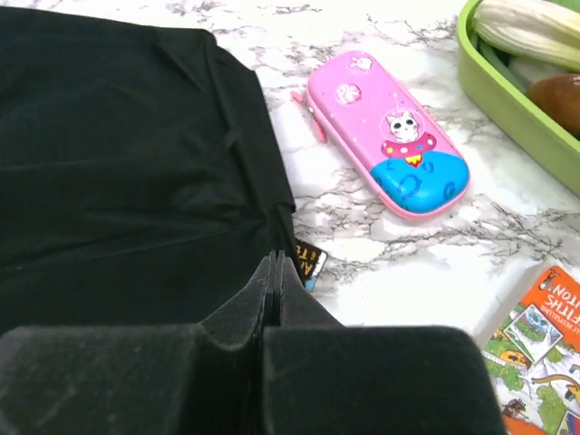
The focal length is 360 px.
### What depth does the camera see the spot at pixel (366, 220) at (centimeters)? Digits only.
40.1

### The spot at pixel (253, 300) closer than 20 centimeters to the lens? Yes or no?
Yes.

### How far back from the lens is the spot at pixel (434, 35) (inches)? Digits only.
18.4

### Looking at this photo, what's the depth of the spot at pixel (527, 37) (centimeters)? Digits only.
34.4

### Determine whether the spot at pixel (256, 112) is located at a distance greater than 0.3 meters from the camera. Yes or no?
Yes.

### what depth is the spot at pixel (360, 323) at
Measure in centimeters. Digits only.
36.7

